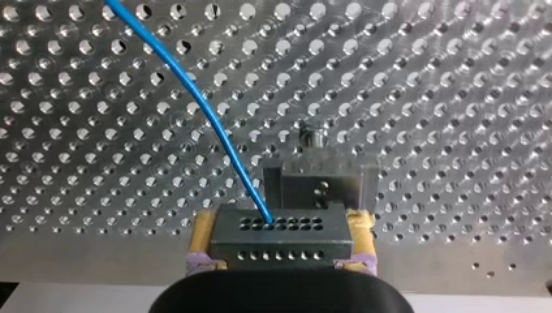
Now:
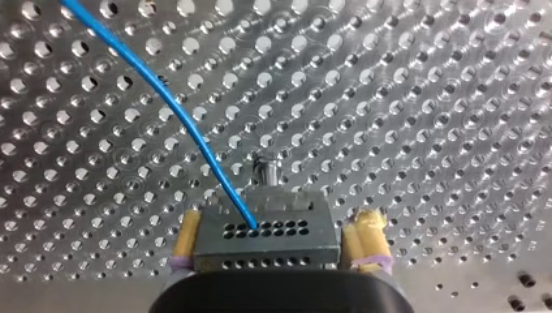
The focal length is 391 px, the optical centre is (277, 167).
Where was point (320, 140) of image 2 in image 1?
[368, 110]
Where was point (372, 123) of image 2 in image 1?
[422, 95]
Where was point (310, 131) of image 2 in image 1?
[358, 100]
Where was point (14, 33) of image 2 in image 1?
out of view
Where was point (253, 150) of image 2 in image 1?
[300, 118]
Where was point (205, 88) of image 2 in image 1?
[257, 54]
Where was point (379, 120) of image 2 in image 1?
[429, 92]
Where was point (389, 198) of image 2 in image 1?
[433, 173]
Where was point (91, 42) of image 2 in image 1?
[154, 6]
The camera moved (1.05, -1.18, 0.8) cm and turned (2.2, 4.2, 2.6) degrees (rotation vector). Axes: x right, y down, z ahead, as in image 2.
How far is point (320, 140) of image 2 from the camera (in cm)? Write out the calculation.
In image 1: (368, 110)
Lens distortion: small
Without the rotation = (368, 110) rotated by (-2.2, -4.2, -2.6) degrees = (336, 123)
Parallax in y = 123 - 140 = -17 px
Pixels from centre = 123 - 167 = -44 px
Depth = (focal length * move down - pixels from centre * move ahead) / parallax = (391 * (-1.18) - (-44) * 0.8) / (-17) = (-461.38 - (-35.2)) / (-17) = -426.18 / (-17) = 25.1 cm
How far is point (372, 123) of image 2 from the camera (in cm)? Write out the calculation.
In image 1: (422, 95)
Lens distortion: small
Without the rotation = (422, 95) rotated by (-2.2, -4.2, -2.6) degrees = (386, 106)
Parallax in y = 106 - 123 = -17 px
Pixels from centre = 106 - 167 = -61 px
Depth = (focal length * move down - pixels from centre * move ahead) / parallax = (391 * (-1.18) - (-61) * 0.8) / (-17) = (-461.38 - (-48.8)) / (-17) = -412.58 / (-17) = 24.3 cm
